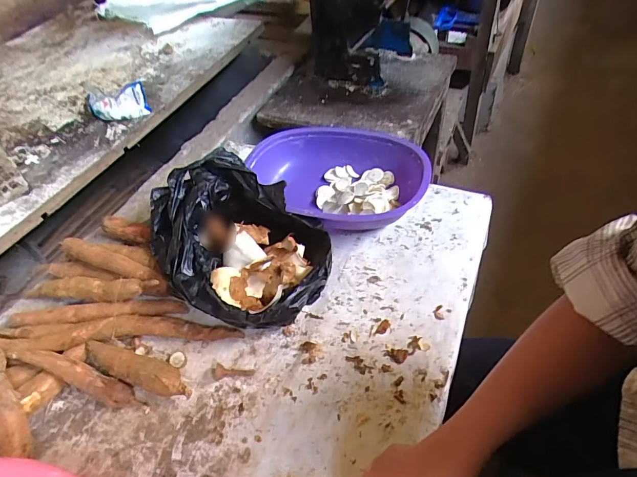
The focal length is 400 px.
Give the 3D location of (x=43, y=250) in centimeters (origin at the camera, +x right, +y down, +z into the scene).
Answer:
(-99.1, 4.3, 144.0)

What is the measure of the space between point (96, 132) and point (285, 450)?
0.78 metres

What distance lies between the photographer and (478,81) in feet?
4.25

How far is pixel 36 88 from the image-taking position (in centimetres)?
102.9

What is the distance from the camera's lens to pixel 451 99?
136.2 centimetres

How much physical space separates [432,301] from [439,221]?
15.0 cm

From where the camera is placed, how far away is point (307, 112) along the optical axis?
0.85m

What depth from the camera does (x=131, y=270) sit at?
1.922 feet

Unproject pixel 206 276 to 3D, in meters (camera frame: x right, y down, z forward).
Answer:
(-0.158, 0.054, 0.562)

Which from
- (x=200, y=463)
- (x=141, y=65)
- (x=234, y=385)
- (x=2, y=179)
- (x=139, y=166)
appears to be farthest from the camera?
(x=139, y=166)

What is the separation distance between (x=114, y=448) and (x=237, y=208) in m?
0.36

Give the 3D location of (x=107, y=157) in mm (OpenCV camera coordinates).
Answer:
(-437, -168, 828)

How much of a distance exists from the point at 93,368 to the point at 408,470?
1.381ft

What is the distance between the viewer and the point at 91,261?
603 mm

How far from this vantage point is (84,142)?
84.5cm

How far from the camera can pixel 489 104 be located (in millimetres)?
1611

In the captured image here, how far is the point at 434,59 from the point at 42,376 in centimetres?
97.2

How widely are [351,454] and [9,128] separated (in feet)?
3.34

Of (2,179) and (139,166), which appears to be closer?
(2,179)

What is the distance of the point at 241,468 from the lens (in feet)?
1.45

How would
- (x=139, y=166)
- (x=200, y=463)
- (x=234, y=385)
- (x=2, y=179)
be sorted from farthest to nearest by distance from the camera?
(x=139, y=166), (x=2, y=179), (x=234, y=385), (x=200, y=463)

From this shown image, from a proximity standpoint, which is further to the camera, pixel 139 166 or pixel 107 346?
pixel 139 166

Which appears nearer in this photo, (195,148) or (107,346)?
(107,346)
